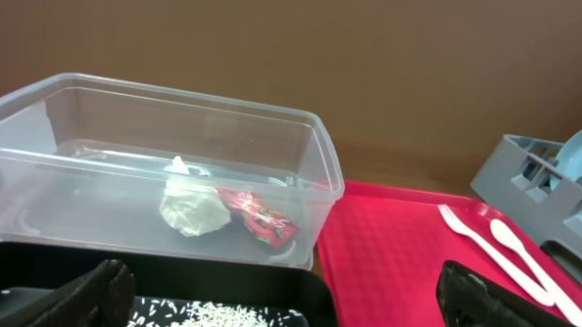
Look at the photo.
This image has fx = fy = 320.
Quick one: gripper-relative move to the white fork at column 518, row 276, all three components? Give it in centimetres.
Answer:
26.4 cm right, 19.9 cm down and 19.4 cm forward, gripper frame.
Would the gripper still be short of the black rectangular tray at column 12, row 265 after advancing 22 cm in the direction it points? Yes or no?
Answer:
no
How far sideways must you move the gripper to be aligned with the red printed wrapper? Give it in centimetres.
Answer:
Around 1.1 cm left.
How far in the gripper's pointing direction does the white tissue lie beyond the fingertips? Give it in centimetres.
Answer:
Around 15.2 cm to go.
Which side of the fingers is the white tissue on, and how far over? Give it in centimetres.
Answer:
Roughly 7.7 cm left for the white tissue.
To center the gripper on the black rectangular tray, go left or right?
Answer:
left
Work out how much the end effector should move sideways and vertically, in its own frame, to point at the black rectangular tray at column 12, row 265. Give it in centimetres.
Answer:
The alignment correction needed for the black rectangular tray at column 12, row 265 in the gripper frame is 20.8 cm left and 10.2 cm down.
